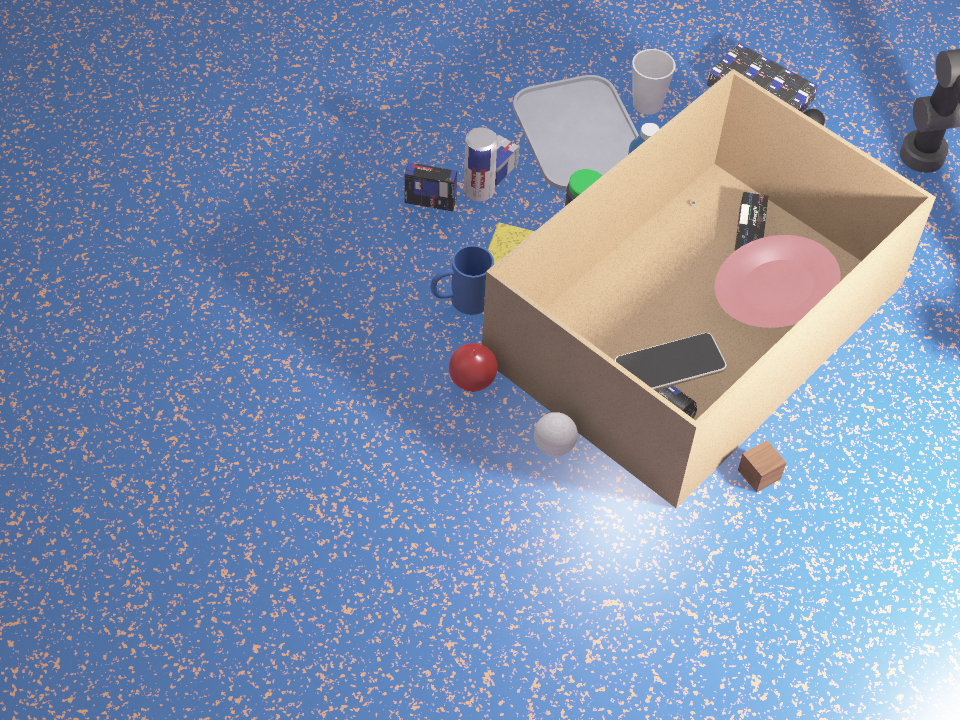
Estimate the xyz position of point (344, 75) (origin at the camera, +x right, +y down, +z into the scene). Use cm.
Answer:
(-24.6, -51.6, 300.9)

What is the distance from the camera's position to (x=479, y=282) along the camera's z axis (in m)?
2.63

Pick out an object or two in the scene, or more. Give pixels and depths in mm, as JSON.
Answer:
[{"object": "ball", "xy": [555, 434], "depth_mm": 2494}, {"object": "block", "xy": [762, 466], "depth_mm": 2490}]

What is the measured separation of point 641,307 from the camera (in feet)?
8.91

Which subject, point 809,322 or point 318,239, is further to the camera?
point 318,239

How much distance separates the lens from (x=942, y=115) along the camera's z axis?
281.4cm

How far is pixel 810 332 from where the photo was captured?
2489mm

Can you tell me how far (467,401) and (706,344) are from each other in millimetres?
382

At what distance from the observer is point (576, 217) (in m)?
2.59

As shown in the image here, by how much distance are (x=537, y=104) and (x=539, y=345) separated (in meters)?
0.65

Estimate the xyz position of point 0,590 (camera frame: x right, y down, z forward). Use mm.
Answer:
(-687, 330, 2379)

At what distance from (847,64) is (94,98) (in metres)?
1.37

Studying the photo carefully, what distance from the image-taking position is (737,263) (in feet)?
8.92

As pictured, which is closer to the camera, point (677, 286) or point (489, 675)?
point (489, 675)

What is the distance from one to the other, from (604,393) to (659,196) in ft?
1.64

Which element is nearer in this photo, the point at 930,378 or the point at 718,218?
the point at 930,378

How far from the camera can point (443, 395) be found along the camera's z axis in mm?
2603

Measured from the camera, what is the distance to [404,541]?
2.45 metres
